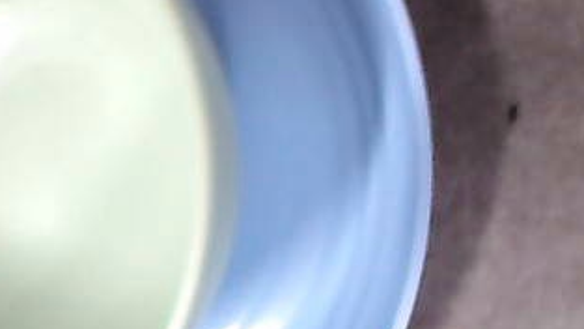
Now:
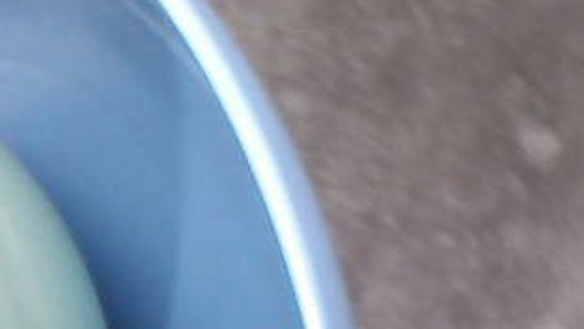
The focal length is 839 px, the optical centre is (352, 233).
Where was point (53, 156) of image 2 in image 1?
out of view
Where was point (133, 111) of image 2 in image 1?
out of view
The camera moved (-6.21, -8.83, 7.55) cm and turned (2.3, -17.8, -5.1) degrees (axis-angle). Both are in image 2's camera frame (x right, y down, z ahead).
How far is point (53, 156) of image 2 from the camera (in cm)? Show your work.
Match in image 1: out of view, so can't triangulate
Depth by eye ≈ 15.2 cm
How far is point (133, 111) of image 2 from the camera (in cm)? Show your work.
Match in image 1: out of view, so can't triangulate
Depth by eye ≈ 13.9 cm
